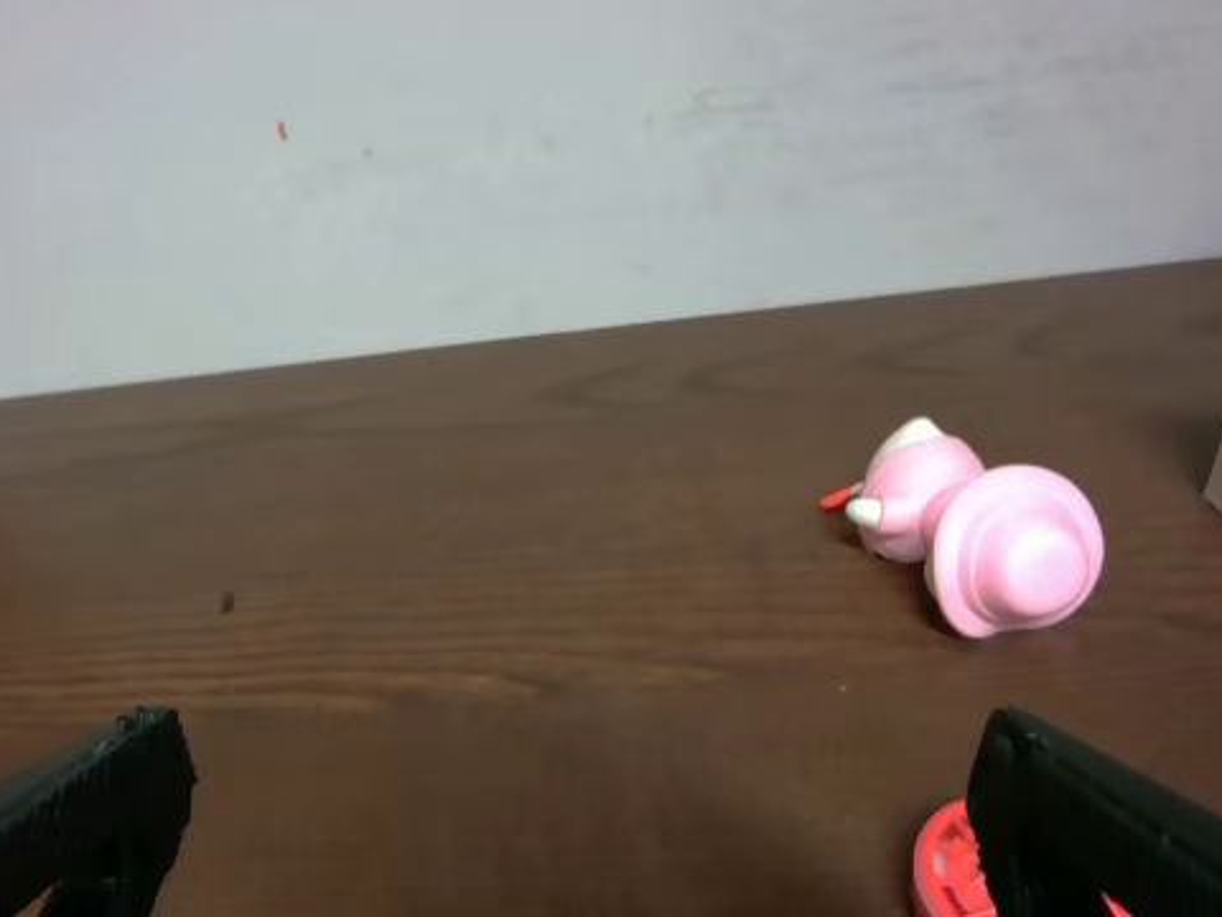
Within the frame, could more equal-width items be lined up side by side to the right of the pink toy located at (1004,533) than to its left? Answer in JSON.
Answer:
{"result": "no"}
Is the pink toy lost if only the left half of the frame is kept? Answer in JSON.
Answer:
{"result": "yes"}
